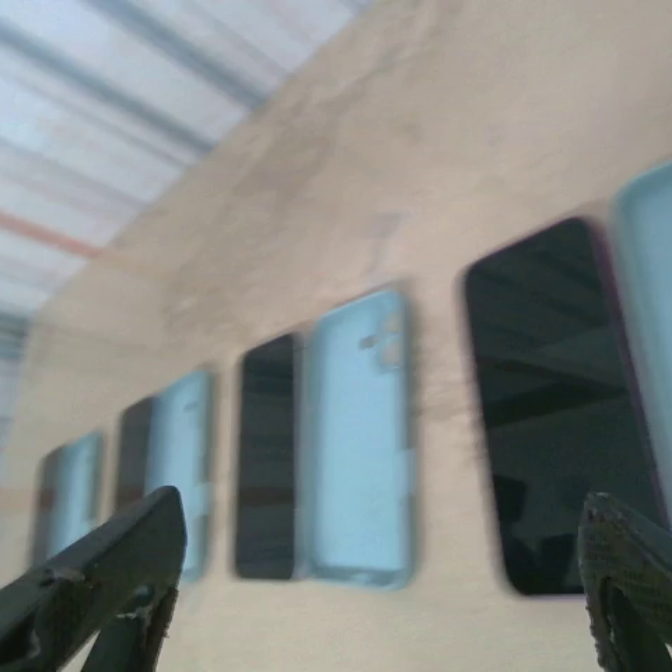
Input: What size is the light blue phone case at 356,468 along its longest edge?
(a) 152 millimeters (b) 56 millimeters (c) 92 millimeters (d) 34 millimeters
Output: a
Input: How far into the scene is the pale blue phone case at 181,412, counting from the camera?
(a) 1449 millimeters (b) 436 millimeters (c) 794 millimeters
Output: b
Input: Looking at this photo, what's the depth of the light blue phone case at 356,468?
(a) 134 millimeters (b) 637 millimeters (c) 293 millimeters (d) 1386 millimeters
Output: c
